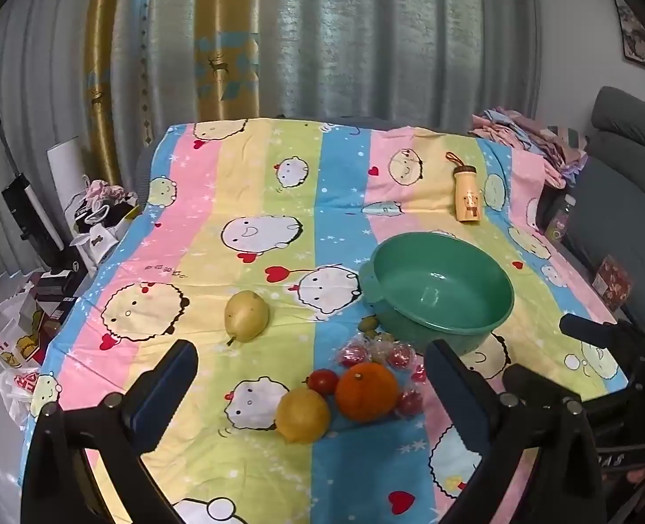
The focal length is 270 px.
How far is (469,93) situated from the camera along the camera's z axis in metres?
0.926

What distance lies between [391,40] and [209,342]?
1170 millimetres

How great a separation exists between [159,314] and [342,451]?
0.315 m

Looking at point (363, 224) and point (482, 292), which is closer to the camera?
point (482, 292)

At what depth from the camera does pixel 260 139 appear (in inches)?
23.40

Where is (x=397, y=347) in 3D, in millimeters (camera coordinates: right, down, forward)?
(89, 100, 297)

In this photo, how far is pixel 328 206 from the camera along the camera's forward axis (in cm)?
64.9

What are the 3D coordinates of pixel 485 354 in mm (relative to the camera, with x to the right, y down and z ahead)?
(224, 126, 307)

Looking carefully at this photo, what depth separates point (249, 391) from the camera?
0.891ft

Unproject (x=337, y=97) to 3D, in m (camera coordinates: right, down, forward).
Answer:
(0.062, -0.637, 0.905)

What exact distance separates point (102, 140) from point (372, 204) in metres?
1.106

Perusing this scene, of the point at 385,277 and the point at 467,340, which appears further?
the point at 385,277

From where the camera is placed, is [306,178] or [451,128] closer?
[306,178]

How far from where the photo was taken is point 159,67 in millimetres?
675

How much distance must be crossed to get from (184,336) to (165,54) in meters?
1.029

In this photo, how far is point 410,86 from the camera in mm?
905

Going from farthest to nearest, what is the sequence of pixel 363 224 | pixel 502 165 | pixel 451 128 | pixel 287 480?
1. pixel 451 128
2. pixel 502 165
3. pixel 363 224
4. pixel 287 480

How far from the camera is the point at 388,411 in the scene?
0.231 m

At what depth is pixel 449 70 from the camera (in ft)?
2.873

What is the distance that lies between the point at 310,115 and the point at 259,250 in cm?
70.1

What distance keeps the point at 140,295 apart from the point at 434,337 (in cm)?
43.6

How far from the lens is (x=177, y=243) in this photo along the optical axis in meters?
0.497

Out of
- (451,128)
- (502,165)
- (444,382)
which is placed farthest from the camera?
(451,128)
